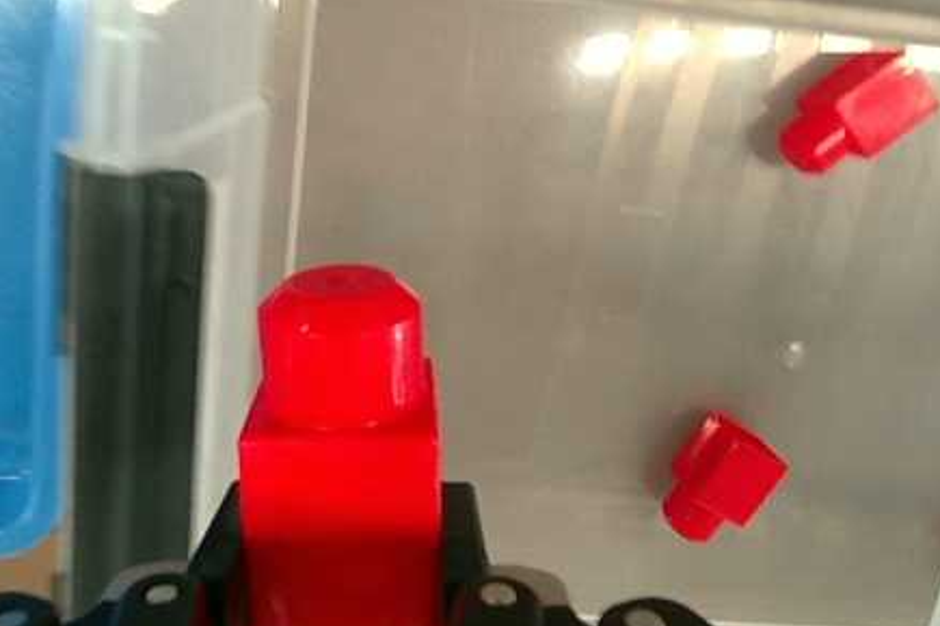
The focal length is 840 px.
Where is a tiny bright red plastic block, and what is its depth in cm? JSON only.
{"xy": [729, 473], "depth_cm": 38.6}
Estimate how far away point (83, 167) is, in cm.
20.3
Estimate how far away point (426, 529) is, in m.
0.130
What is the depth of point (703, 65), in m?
0.372
